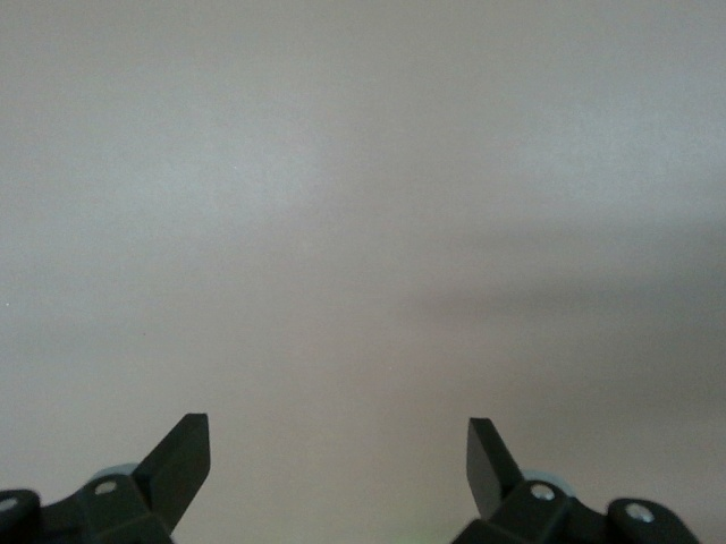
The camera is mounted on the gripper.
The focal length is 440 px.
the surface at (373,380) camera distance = 24.7 in.
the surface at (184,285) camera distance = 24.0 in.
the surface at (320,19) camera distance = 21.9 in.
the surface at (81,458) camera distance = 25.7 in.
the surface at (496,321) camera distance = 24.0 in.
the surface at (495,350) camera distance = 24.3 in.
